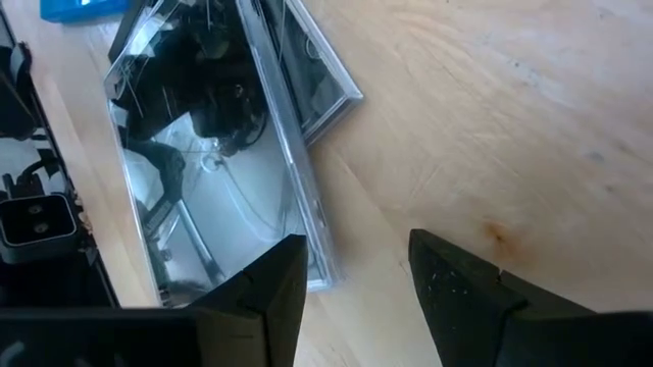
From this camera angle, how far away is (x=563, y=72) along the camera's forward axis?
8.4cm

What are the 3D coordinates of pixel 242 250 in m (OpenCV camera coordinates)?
(-0.042, 0.031, 0.161)

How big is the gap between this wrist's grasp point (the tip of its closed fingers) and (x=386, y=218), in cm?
1.4

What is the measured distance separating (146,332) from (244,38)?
130 mm

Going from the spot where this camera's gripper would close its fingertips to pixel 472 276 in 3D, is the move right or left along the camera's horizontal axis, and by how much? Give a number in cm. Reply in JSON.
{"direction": "right", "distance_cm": 2.0}

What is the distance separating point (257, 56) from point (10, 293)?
0.305 meters

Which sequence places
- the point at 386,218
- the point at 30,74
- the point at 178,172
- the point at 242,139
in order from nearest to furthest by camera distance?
the point at 386,218
the point at 242,139
the point at 178,172
the point at 30,74

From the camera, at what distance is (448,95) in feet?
0.333

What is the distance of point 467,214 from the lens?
0.101m

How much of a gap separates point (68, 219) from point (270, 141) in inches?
9.35

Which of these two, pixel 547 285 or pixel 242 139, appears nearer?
pixel 547 285

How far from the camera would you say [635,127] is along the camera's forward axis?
0.077m

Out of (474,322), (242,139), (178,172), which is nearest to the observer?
(474,322)

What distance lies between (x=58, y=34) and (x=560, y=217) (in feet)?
1.254

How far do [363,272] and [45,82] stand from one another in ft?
1.207

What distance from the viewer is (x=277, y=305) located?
0.217 ft

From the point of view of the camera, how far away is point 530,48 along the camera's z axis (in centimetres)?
8.8

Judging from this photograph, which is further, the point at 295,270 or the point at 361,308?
the point at 361,308

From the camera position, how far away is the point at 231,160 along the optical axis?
0.157 meters

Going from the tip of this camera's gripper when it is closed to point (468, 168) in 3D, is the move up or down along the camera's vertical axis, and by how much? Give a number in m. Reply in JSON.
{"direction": "up", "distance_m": 0.024}

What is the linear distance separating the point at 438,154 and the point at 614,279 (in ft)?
0.179

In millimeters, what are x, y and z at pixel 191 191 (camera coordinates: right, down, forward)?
(-74, 3, 178)

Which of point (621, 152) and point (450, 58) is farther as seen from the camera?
point (450, 58)

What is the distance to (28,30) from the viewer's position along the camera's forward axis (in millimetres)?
331

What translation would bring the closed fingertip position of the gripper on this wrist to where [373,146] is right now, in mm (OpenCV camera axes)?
(5, -32, 8)

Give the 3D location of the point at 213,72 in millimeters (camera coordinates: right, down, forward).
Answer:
(-53, -52, 152)

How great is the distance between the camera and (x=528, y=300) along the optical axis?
0.060 meters
